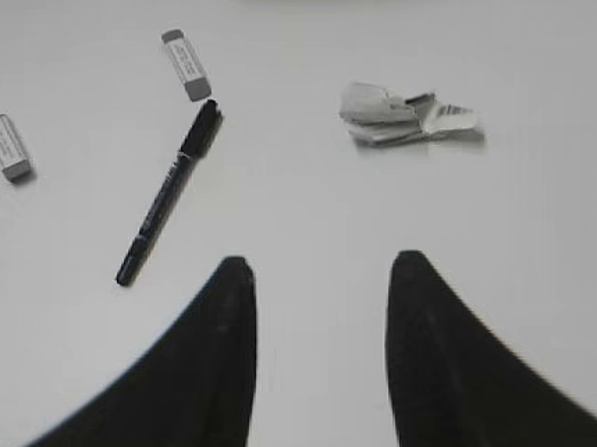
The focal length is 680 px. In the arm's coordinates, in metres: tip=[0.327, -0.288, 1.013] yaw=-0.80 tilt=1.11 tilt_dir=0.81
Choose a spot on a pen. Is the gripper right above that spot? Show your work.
Pen: pixel (166, 194)
Going straight down, the gripper lands: below the image
Offset right in the image ≈ -0.103 m
Offset up in the image ≈ 0.184 m
Image right, in the arm's axes = (cos(yaw), sin(yaw)) = (cos(-0.80), sin(-0.80)) = (0.697, -0.717)
Image up, in the arm's axes = (-sin(yaw), cos(yaw)) = (0.717, 0.697)
Move = offset right · image right + offset up · image up = -0.103 · (0.697, -0.717) + 0.184 · (0.717, 0.697) = (0.060, 0.202) m
Target = tip + move = (0.327, -0.288) + (0.060, 0.202) = (0.387, -0.086) m
Length of the move = √(0.060² + 0.202²) = 0.211 m
Lined up (within 0.02 m)? 0.211 ≥ 0.02, so no
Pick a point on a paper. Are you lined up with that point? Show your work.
Paper: pixel (402, 113)
Going straight down, the gripper lands: below the image
Offset right in the image ≈ 0.038 m
Offset up in the image ≈ 0.224 m
Image right, in the arm's axes = (cos(yaw), sin(yaw)) = (cos(-0.80), sin(-0.80)) = (0.697, -0.717)
Image up, in the arm's axes = (-sin(yaw), cos(yaw)) = (0.717, 0.697)
Move = offset right · image right + offset up · image up = 0.038 · (0.697, -0.717) + 0.224 · (0.717, 0.697) = (0.187, 0.129) m
Target = tip + move = (0.327, -0.288) + (0.187, 0.129) = (0.514, -0.159) m
Length of the move = √(0.187² + 0.129²) = 0.227 m
Lined up (within 0.02 m)? 0.227 ≥ 0.02, so no
